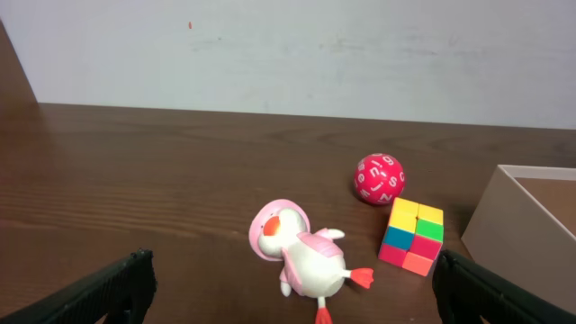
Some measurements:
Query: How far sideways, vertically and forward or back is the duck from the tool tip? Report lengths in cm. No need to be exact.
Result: Head 2 centimetres right, 12 centimetres down and 11 centimetres forward.
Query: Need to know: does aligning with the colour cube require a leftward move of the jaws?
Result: No
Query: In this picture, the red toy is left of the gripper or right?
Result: Easy: right.
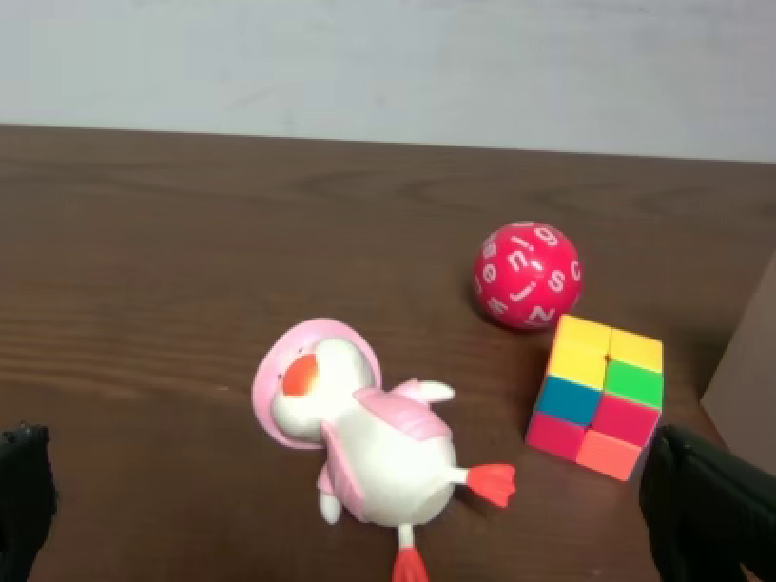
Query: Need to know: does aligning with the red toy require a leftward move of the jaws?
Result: No
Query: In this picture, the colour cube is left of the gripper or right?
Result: Easy: right.
